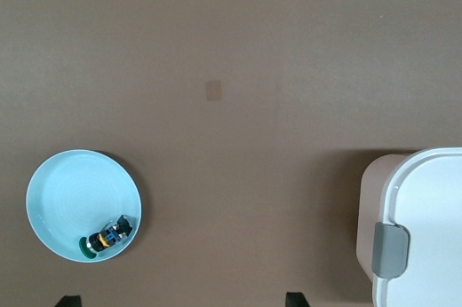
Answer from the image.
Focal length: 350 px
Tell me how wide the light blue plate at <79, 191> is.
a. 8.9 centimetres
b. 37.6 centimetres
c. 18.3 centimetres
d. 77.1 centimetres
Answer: c.
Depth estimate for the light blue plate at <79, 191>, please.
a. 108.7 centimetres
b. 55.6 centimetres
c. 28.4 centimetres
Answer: b.
